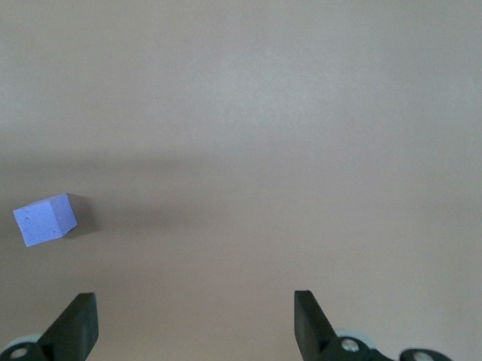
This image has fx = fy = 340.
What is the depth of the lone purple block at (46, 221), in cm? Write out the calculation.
Real span ≈ 6.3 cm
Edge pixels: (40, 201), (52, 240)
Span in pixels = √((52 − 40)² + (240 − 201)²) = 41 px
Distance from the camera = focal length × real span / span in pixels = 340 × 6.3 / 41 = 52.2 cm
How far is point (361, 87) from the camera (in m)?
0.56
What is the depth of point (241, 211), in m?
0.59
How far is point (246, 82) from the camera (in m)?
0.56
